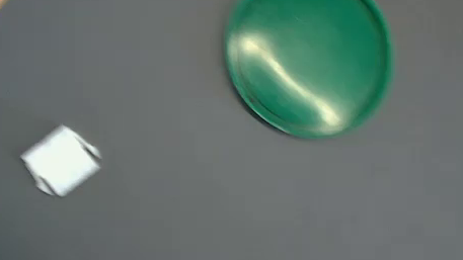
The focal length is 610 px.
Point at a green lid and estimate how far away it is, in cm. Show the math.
Location: (309, 51)
Endpoints: (226, 52), (390, 52)
Apparent span = 390 − 226 = 164 px
Real span ≈ 8.7 cm
Distance = focal length × real span ÷ apparent span = 610 × 8.7 ÷ 164 = 32.4 cm
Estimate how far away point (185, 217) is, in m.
0.31
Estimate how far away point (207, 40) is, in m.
0.32
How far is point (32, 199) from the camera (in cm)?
29.6
